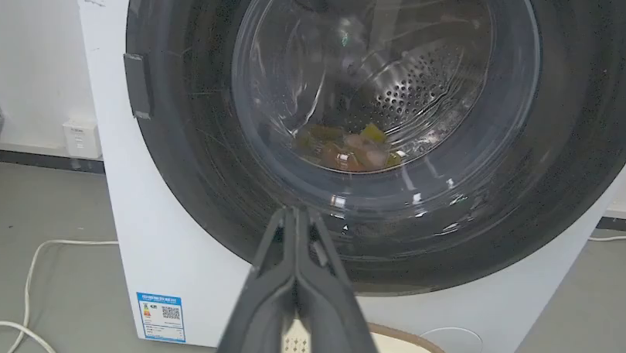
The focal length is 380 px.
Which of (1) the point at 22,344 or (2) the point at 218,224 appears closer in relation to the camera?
(2) the point at 218,224

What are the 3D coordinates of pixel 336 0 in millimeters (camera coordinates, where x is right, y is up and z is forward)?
(23, 176, 388)

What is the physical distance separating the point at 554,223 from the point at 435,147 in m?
0.151

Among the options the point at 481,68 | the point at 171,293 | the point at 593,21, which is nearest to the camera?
the point at 593,21

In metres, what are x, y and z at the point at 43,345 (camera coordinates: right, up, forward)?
(-0.462, -0.289, 0.606)

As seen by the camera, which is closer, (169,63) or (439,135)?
(169,63)

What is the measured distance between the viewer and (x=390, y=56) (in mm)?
419

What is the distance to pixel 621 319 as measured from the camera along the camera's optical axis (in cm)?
81.5

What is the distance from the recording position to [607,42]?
333 millimetres

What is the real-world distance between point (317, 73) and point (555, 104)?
0.792ft

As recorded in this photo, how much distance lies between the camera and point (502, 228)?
1.390 ft

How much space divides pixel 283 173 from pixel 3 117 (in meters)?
1.015

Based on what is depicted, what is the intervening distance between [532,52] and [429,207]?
0.630ft

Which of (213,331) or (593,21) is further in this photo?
(213,331)

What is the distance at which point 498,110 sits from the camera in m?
0.428

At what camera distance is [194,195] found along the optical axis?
0.428 meters

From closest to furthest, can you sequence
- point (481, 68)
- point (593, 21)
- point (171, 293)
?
point (593, 21), point (481, 68), point (171, 293)

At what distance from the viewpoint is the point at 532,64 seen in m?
0.386

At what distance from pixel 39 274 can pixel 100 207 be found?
251 millimetres

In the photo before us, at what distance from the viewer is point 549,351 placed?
72.6 cm

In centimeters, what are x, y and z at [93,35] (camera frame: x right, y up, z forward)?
(-22.2, 14.3, 37.7)

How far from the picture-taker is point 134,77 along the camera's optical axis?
365mm

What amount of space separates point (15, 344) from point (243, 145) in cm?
56.4
